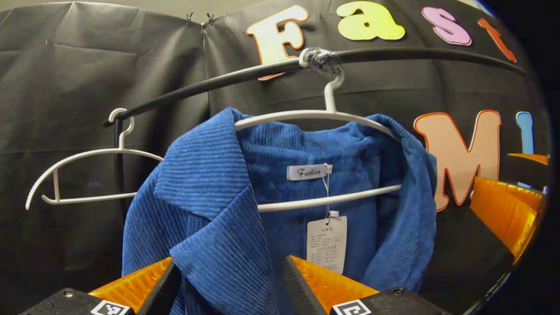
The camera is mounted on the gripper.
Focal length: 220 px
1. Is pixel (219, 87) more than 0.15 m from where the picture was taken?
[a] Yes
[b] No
a
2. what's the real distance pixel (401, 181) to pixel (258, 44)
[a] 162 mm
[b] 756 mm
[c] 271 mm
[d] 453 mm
b
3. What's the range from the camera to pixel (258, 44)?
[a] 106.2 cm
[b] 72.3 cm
b
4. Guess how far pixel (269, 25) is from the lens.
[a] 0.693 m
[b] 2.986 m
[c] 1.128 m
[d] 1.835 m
a
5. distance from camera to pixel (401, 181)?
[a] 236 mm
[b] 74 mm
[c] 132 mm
a
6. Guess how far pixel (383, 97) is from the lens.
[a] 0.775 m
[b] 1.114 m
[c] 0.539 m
c
